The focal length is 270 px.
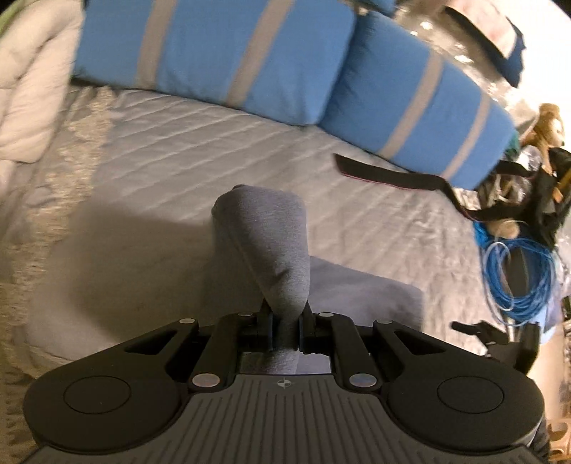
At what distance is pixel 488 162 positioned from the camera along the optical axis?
617 millimetres

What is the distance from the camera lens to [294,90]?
494 millimetres

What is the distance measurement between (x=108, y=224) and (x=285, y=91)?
42.1cm

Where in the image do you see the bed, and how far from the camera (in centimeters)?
(178, 150), 44.6 centimeters

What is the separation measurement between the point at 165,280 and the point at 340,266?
29.0 cm

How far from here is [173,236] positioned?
37.7cm

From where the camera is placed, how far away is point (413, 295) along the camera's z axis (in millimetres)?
477

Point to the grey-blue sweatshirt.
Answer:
(266, 243)

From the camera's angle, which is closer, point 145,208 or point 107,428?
point 107,428

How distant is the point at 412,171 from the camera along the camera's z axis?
2.156 feet

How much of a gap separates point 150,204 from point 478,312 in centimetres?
79.4

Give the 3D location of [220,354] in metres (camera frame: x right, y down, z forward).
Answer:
(-0.019, 0.033, 0.072)

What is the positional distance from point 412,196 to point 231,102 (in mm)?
495

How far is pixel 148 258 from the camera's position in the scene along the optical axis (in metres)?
0.348

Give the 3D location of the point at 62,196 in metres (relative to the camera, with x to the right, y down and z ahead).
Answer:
(-0.348, -0.070, 0.308)

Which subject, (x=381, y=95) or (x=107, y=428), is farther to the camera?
(x=381, y=95)

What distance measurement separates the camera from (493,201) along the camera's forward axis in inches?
26.07

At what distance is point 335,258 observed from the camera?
469mm

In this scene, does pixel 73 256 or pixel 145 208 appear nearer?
pixel 73 256
